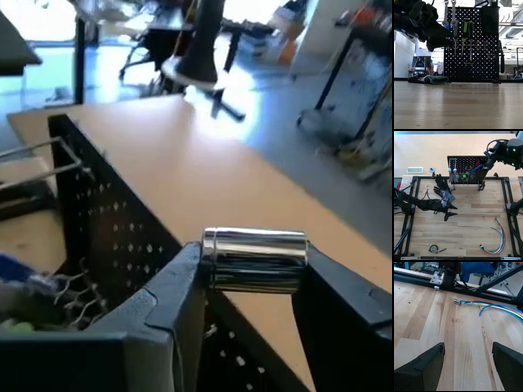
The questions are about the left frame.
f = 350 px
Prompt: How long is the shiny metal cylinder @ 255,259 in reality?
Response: 27 millimeters

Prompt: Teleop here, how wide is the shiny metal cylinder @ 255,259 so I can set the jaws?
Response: 16 millimeters

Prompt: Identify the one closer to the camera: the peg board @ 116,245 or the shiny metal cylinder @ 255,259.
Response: The shiny metal cylinder

